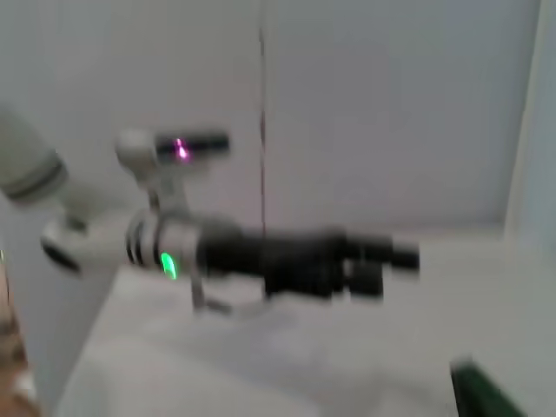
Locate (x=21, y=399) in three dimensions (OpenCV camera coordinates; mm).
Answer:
(-552, 398, 1114)

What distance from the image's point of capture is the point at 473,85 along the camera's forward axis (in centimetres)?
76.2

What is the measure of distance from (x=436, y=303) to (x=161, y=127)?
43.4cm

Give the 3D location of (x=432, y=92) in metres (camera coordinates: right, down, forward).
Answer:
(0.214, -0.170, 0.765)

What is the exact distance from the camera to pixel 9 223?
0.710 meters

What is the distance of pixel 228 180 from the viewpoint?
30.74 inches

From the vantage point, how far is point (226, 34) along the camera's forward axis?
0.708 meters

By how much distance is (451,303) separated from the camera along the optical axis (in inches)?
22.95

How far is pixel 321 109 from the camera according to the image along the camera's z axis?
75.8 centimetres

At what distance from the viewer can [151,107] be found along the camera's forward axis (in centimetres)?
72.8

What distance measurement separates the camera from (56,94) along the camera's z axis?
70.4 centimetres

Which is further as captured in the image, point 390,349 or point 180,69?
point 180,69

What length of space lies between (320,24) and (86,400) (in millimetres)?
538

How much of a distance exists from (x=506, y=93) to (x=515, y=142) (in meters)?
0.076

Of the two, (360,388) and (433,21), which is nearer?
(360,388)

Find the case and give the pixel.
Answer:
(481, 390)

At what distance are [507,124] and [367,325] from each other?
16.57 inches
